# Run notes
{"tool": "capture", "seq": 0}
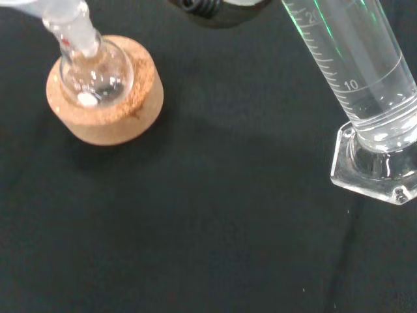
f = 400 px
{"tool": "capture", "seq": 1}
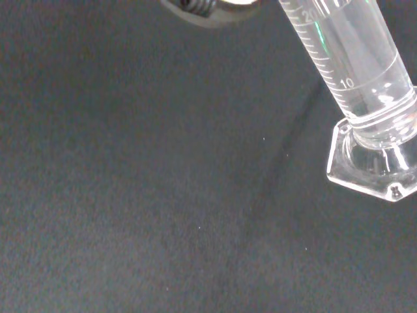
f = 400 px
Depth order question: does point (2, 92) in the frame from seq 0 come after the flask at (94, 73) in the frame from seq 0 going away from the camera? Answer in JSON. {"estimate": true}
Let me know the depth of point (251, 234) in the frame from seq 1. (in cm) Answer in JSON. {"estimate_cm": 25.6}
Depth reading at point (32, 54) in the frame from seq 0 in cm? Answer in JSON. {"estimate_cm": 34.0}
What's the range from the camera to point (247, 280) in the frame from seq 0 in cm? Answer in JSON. {"estimate_cm": 24.4}
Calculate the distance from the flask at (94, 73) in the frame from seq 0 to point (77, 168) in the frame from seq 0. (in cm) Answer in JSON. {"estimate_cm": 7.4}
